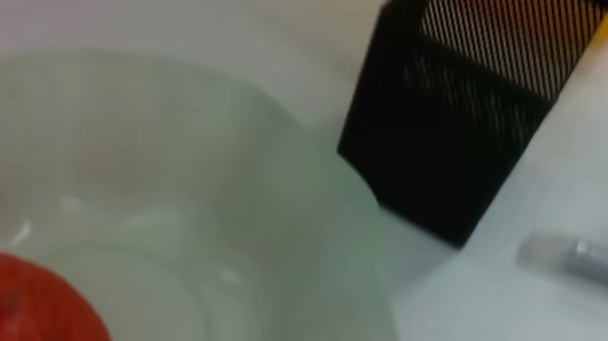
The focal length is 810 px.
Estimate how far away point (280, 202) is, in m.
0.33
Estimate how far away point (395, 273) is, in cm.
35.9
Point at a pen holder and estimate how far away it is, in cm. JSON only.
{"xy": [480, 42], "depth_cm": 37.0}
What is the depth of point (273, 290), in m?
0.33
